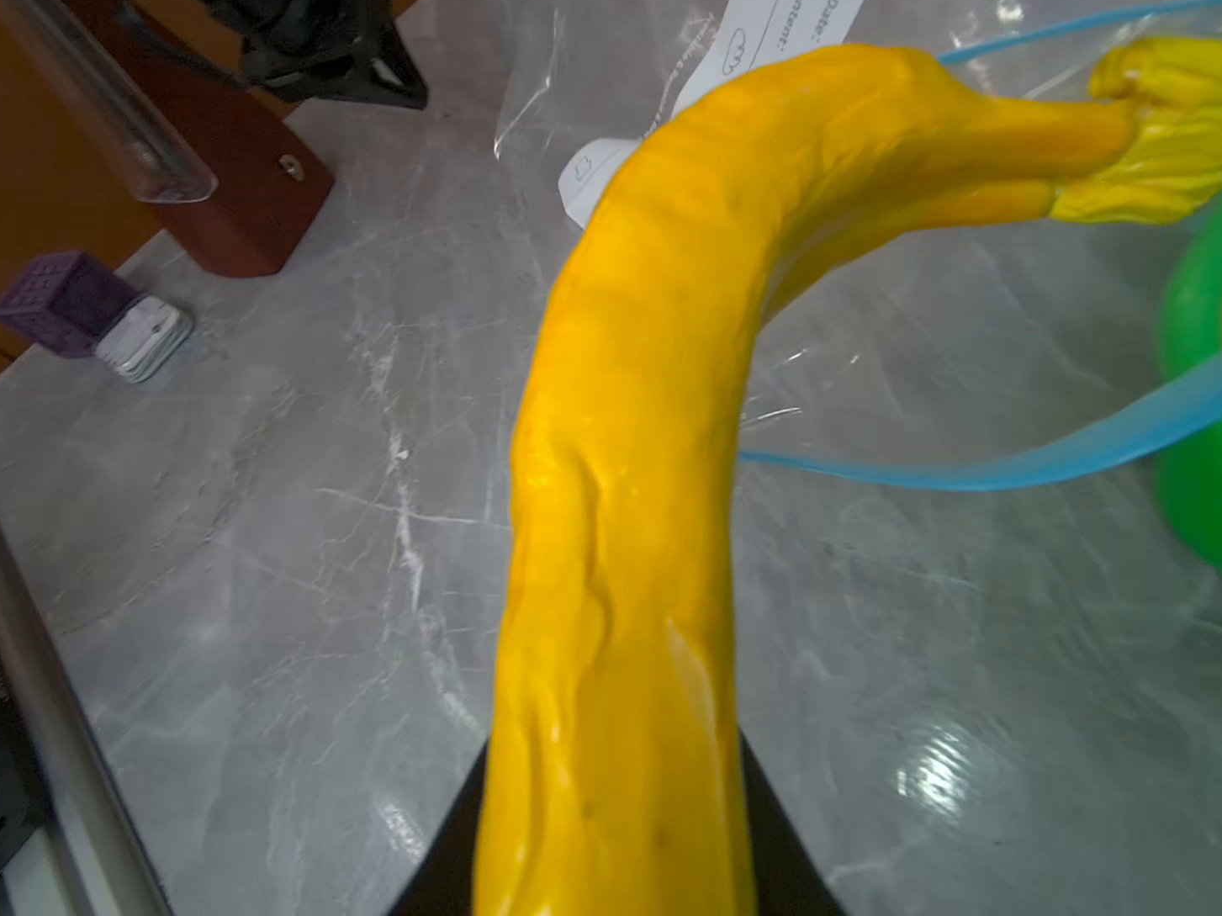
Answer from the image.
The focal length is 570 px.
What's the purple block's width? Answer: Somewhere near 77 millimetres.
